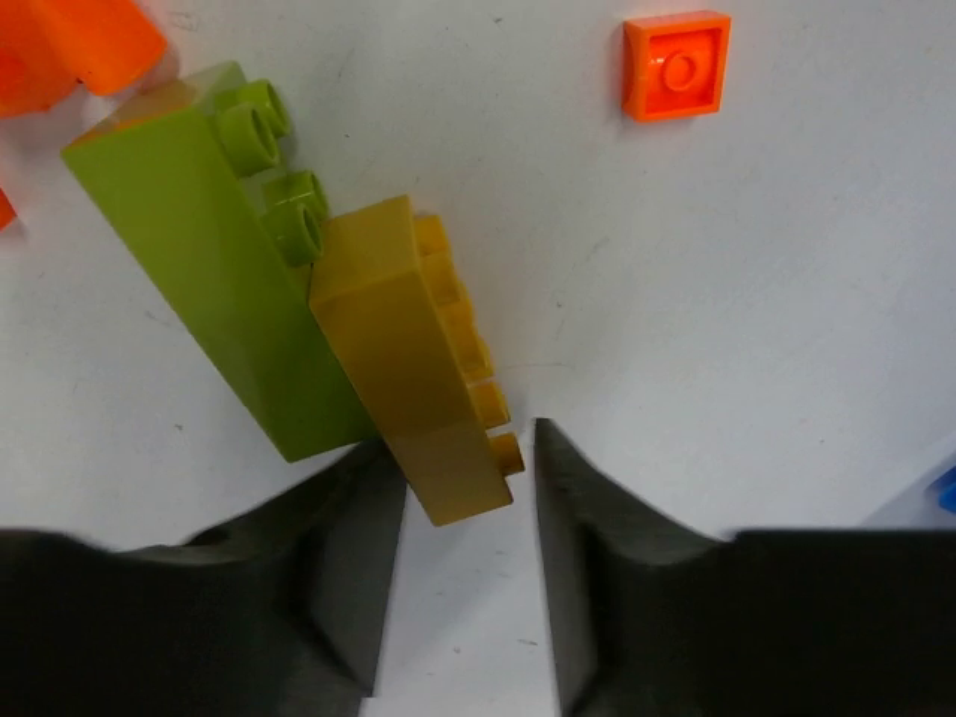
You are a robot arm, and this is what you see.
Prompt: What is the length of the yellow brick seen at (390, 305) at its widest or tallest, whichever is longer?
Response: 2.7 inches

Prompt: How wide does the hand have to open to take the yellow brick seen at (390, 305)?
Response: 1.0 inches

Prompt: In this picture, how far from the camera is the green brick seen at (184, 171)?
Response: 3.1 inches

